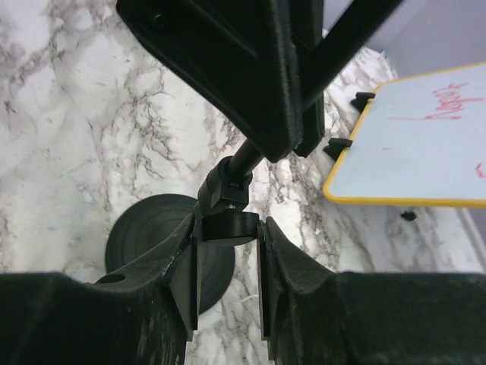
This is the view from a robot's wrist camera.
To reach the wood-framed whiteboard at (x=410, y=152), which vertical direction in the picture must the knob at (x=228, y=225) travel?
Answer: Up
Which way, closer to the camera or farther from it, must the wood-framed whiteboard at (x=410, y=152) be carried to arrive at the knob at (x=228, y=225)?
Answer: Closer
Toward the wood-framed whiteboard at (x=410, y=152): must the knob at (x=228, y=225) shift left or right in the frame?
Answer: Right
